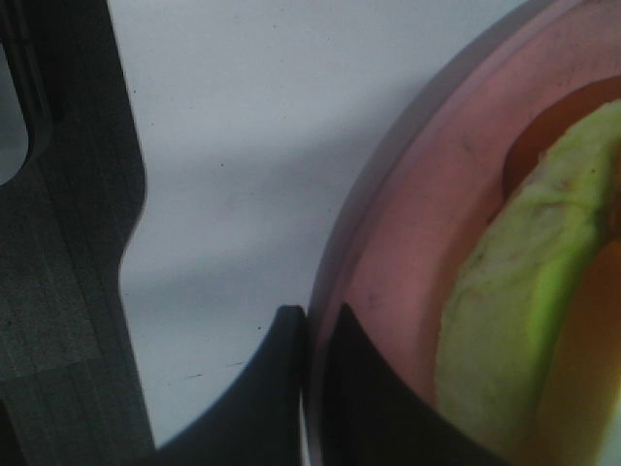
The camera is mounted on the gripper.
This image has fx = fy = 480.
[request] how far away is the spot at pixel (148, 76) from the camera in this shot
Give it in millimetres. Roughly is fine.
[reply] 229 millimetres, roughly.
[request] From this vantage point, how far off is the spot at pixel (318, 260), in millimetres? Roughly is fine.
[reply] About 280 millimetres.
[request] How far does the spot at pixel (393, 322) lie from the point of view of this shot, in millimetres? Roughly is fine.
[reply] Approximately 138 millimetres.
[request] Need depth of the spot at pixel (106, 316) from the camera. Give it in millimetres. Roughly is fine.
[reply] 1050 millimetres from the camera.
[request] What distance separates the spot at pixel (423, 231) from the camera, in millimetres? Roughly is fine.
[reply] Roughly 133 millimetres from the viewpoint.
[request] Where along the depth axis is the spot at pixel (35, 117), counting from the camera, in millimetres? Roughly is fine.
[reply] Maybe 629 millimetres.
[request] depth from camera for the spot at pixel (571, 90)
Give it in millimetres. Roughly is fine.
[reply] 126 millimetres, roughly.
